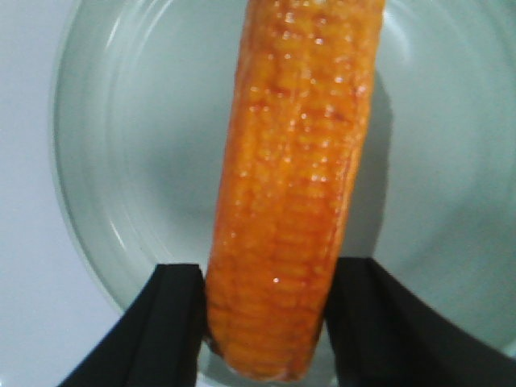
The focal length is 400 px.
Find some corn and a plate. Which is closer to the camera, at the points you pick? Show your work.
Corn: at (303, 81), depth ≈ 9.7 cm
Plate: at (143, 89), depth ≈ 17.9 cm
Comparison: 9.7 < 17.9
Closer: corn
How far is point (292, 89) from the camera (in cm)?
9.7
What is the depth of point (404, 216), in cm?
14.8
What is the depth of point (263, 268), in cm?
10.2
